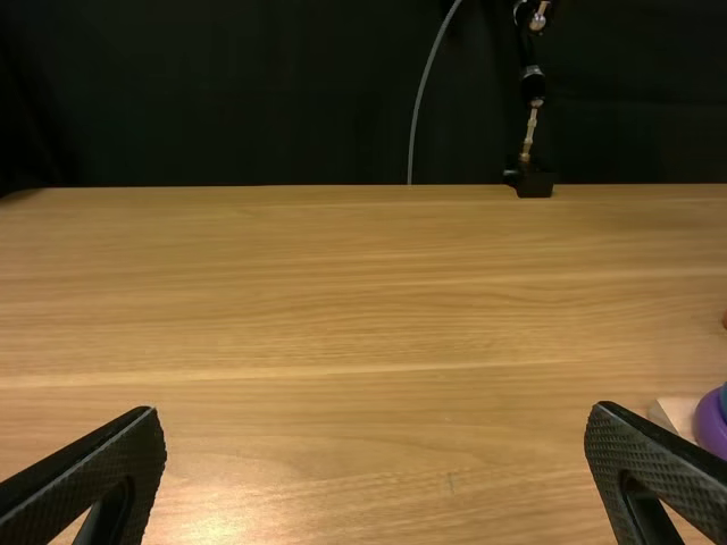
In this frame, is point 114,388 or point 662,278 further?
point 662,278

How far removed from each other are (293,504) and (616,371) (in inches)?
9.36

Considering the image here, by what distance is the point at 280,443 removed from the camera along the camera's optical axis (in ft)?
0.85

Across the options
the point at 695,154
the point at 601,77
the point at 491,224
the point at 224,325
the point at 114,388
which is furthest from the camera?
the point at 695,154

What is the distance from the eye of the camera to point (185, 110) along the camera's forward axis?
0.63 m

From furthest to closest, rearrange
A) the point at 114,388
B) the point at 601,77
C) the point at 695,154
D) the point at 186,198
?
the point at 695,154 > the point at 601,77 > the point at 186,198 > the point at 114,388

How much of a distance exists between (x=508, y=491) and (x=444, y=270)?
0.22 m

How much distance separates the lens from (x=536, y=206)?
22.12 inches

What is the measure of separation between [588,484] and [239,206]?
452 millimetres

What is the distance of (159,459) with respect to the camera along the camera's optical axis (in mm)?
80

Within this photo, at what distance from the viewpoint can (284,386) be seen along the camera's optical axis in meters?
0.30

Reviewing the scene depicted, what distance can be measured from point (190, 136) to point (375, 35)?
0.985 ft

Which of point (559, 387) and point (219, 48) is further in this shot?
point (219, 48)

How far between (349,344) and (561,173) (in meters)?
0.59

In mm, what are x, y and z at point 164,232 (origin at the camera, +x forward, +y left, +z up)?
(478, 219, 41)

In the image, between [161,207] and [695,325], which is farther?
[161,207]

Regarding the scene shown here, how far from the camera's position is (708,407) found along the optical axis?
24.1cm

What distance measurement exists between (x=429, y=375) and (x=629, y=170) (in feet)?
2.13

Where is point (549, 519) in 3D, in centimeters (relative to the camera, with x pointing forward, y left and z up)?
(22.4, -9.3, -12.7)

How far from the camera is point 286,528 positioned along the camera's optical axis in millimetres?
217

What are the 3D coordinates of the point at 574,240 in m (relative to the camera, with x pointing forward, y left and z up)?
(0.485, -0.227, 0.033)

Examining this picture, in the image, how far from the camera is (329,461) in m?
0.25

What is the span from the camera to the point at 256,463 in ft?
0.81
